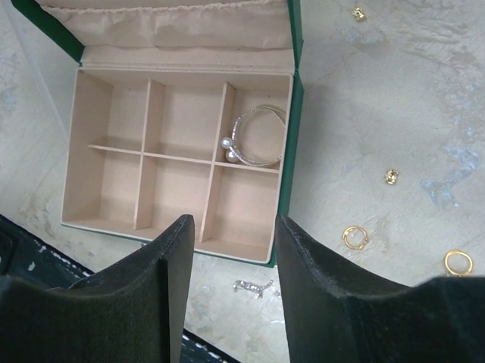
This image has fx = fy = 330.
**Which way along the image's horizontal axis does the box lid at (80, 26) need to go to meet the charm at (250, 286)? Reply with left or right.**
right

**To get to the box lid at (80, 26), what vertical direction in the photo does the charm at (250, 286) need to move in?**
up

